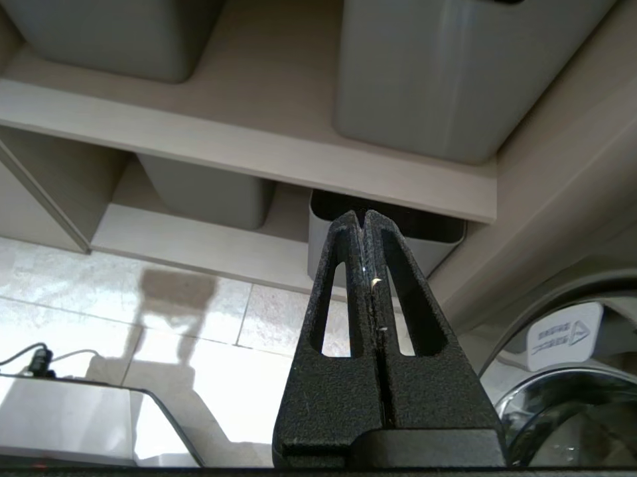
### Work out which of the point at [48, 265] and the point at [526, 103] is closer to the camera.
the point at [526, 103]

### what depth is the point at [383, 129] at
about 56.9 centimeters

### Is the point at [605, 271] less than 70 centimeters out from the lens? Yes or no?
yes

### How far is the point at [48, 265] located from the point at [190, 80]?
about 59.2 centimeters

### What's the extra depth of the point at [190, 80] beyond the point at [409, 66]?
about 16.3 centimeters

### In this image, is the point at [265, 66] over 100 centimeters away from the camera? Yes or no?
no

